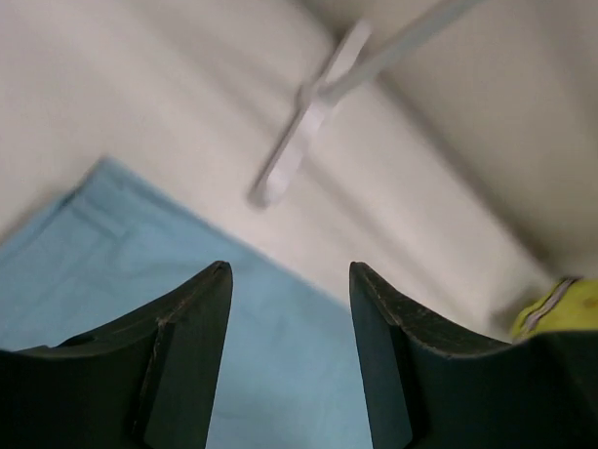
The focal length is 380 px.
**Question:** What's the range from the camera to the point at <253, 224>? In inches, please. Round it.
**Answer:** 18

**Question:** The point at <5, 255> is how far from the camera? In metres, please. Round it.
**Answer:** 0.33

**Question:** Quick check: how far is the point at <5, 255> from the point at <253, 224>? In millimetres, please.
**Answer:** 240

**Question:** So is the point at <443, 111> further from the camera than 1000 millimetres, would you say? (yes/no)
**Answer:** no

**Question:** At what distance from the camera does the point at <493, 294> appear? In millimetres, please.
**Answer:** 700

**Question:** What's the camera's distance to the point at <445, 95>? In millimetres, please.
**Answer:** 653

